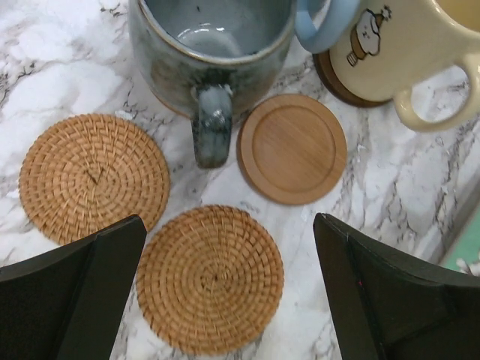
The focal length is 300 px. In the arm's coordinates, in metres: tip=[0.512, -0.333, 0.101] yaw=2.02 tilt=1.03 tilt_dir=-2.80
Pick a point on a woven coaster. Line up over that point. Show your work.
Woven coaster: at (211, 273)
Going straight down, the gripper lands at: (214, 222)
Gap right in the image ≈ -0.002 m
Gap up in the image ≈ -0.037 m
Image right, in the arm's axes = (cos(yaw), sin(yaw)) = (cos(2.02), sin(2.02)) = (-0.434, 0.901)
Image up, in the arm's axes = (-sin(yaw), cos(yaw)) = (-0.901, -0.434)
Move = gap right × image right + gap up × image up = -0.002 × (-0.434, 0.901) + (-0.037) × (-0.901, -0.434) = (0.034, 0.014) m
New position = tip + move = (0.512, -0.333) + (0.034, 0.014) = (0.546, -0.319) m
Length of the move = √(0.034² + 0.014²) = 0.037 m
Lined up already (within 0.02 m)? 0.037 ≥ 0.02, so no
